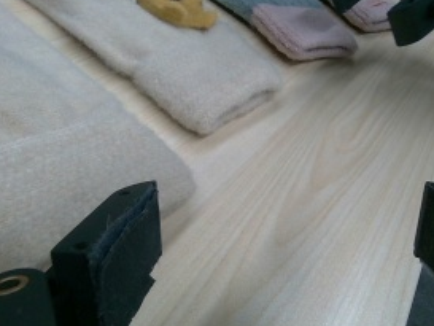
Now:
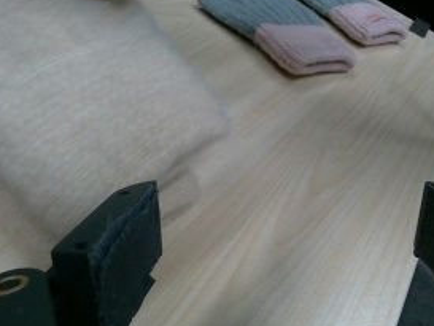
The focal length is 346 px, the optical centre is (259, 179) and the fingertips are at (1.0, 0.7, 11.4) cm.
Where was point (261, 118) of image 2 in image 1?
[259, 106]
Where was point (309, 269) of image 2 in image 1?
[312, 272]
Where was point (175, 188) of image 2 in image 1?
[168, 183]
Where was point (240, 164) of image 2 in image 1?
[237, 156]
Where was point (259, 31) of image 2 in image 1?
[257, 11]
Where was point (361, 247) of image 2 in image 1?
[366, 247]
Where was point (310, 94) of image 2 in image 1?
[310, 81]
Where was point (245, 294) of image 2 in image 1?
[245, 301]
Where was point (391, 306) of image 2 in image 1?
[399, 309]
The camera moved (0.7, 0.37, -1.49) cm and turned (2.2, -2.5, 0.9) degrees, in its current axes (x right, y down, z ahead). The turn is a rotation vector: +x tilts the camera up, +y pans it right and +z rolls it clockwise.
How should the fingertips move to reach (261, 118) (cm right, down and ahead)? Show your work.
Match in image 1: (259, 106)
Lens distortion: small
With the camera's turn undone = (259, 106) rotated by (-2.2, 2.5, -0.9) degrees = (273, 120)
Parallax in x = 273 − 261 = 12 px
Pixels from centre = 273 − 259 = 14 px
Depth = (focal length × move right − pixels from centre × move ahead) / parallax = (346 × 0.7 − 14 × (-1.49)) / 12 = (242.2 − (-20.86)) / 12 = 263.06 / 12 = 21.9 cm
Right of the camera = (x − centre x) × depth / focal length = (261 − 259) × 21.9 / 346 = 0.1 cm
Down from the camera = (y − centre y) × depth / focal length = (118 − 179) × 21.9 / 346 = -3.9 cm
From the fingertips = (right, down, depth) − fingertips = (0.1, -3.9, 21.9) − (1.0, 0.7, 11.4) = (-0.9, -4.6, 10.5) cm
Between the fingers? no
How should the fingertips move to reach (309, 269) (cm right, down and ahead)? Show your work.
Match in image 1: (312, 272)
Lens distortion: small
With the camera's turn undone = (312, 272) rotated by (-2.2, 2.5, -0.9) degrees = (330, 286)
Parallax in x = 330 − 309 = 21 px
Pixels from centre = 330 − 259 = 71 px
Depth = (focal length × move right − pixels from centre × move ahead) / parallax = (346 × 0.7 − 71 × (-1.49)) / 21 = (242.2 − (-105.79)) / 21 = 347.99 / 21 = 16.6 cm
Right of the camera = (x − centre x) × depth / focal length = (309 − 259) × 16.6 / 346 = 2.4 cm
Down from the camera = (y − centre y) × depth / focal length = (269 − 179) × 16.6 / 346 = 4.3 cm
From the fingertips = (right, down, depth) − fingertips = (2.4, 4.3, 16.6) − (1.0, 0.7, 11.4) = (1.4, 3.6, 5.2) cm
Between the fingers? no
